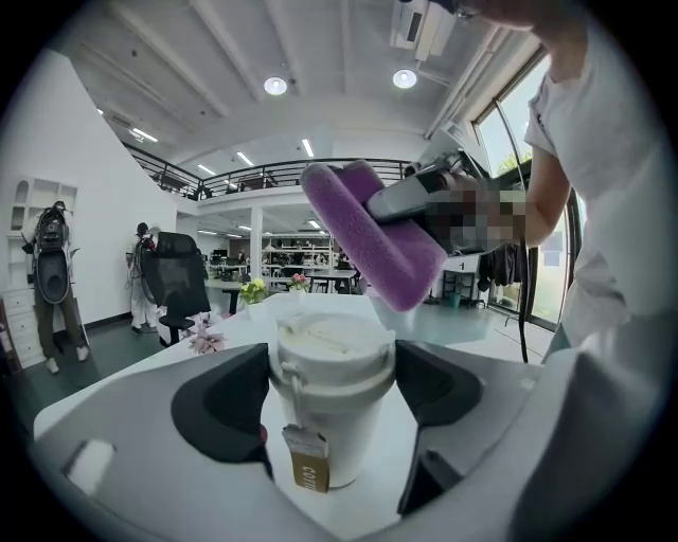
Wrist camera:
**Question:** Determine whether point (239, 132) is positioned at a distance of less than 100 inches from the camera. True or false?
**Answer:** false

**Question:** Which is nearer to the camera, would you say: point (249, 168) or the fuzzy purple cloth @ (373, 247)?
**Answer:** the fuzzy purple cloth @ (373, 247)

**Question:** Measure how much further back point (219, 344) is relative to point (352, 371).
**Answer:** 7.7 inches

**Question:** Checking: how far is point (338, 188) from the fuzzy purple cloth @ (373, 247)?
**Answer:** 2.0 inches

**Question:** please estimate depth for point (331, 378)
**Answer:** 3.0 inches

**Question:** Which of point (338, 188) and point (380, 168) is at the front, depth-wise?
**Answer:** point (338, 188)

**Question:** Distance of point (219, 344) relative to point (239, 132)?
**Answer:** 271.7 inches

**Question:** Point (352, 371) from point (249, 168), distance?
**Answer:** 227.2 inches

